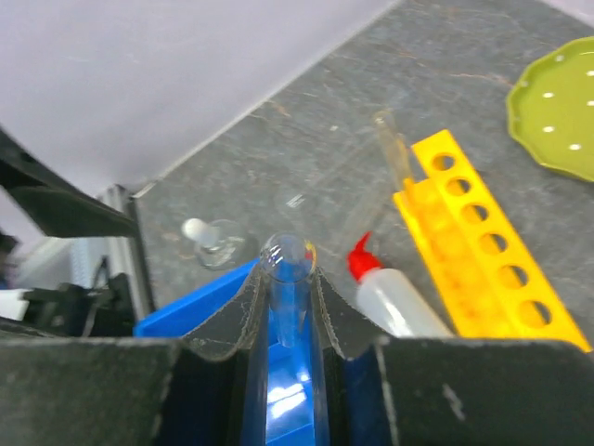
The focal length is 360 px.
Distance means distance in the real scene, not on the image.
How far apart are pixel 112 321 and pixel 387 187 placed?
43.3 centimetres

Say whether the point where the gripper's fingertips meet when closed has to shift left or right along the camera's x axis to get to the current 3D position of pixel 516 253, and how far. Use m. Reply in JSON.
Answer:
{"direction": "right", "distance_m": 0.184}

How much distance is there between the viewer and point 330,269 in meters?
0.46

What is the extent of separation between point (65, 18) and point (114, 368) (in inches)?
24.94

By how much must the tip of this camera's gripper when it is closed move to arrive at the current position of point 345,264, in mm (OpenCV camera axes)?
(65, 30, 307)

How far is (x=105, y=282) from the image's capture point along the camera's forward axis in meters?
0.62

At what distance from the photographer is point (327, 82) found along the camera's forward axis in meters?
0.60

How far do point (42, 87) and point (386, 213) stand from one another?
549 mm

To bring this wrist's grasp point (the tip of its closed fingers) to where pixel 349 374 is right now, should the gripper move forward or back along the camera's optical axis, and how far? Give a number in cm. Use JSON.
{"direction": "back", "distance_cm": 10.3}

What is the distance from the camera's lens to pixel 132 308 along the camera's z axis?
1.847 ft

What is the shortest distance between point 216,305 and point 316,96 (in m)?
0.37

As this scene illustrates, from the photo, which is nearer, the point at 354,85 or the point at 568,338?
the point at 568,338

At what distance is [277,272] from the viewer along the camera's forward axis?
121 mm

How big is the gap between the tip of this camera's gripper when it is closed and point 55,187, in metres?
0.18

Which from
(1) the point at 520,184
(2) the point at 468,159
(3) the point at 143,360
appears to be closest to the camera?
(3) the point at 143,360

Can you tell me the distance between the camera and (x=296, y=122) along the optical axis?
59.5 cm

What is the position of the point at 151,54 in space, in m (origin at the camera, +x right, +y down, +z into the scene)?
(-0.232, -0.273, 0.580)

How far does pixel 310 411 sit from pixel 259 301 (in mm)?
348

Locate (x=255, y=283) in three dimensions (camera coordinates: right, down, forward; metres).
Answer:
(-0.013, 0.019, 0.118)

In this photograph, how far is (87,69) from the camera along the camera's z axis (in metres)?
0.56

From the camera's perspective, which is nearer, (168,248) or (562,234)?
(562,234)

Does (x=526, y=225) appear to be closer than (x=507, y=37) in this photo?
Yes

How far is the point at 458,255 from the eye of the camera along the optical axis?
0.39 metres

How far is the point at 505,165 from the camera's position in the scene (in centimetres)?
42.3

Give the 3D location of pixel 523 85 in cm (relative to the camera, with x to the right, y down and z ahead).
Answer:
(27.6, -16.6, 43.3)

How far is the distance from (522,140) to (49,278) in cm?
81.5

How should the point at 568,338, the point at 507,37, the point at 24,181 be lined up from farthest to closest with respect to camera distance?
1. the point at 507,37
2. the point at 568,338
3. the point at 24,181
